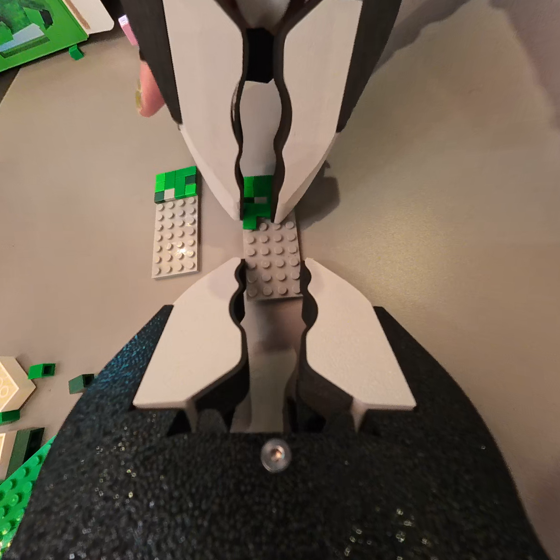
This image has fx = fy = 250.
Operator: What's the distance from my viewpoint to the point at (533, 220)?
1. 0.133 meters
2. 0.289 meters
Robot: 1
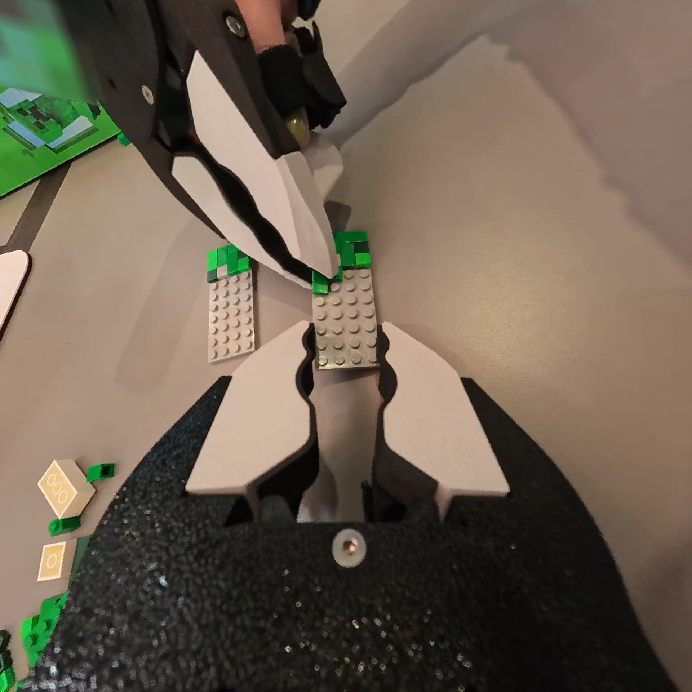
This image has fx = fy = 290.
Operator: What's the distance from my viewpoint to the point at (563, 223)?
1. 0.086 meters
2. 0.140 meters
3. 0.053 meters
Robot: 2
